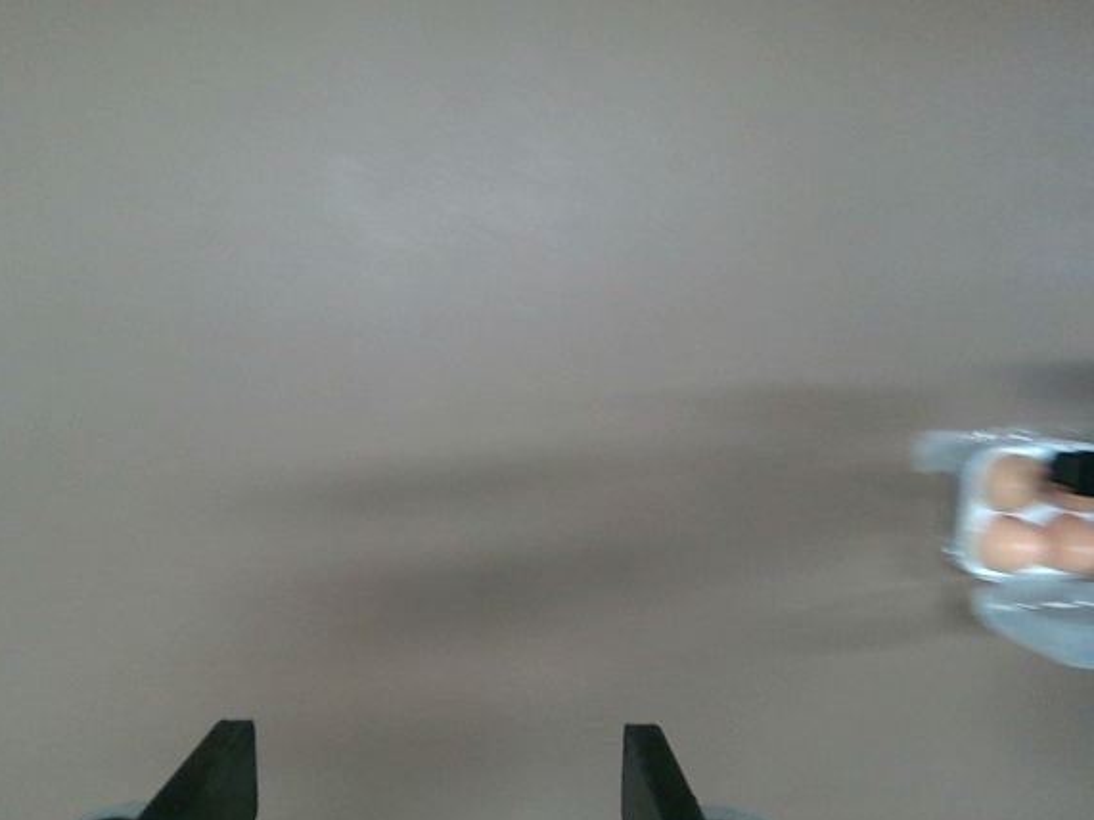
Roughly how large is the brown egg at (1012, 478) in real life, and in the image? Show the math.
Real span ≈ 4.1 cm
Opposite edges: (1012, 453), (1012, 510)
Span in the image = 510 - 453 = 57 px
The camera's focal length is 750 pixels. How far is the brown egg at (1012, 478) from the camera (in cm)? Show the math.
Depth = focal length * real span / span in the image = 750 * 4.1 / 57 = 53.9 cm
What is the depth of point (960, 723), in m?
0.599
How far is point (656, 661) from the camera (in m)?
0.580
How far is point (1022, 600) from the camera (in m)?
0.566
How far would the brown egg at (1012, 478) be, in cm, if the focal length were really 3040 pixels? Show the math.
Depth = focal length * real span / span in the image = 3040 * 4.1 / 57 = 218.7 cm
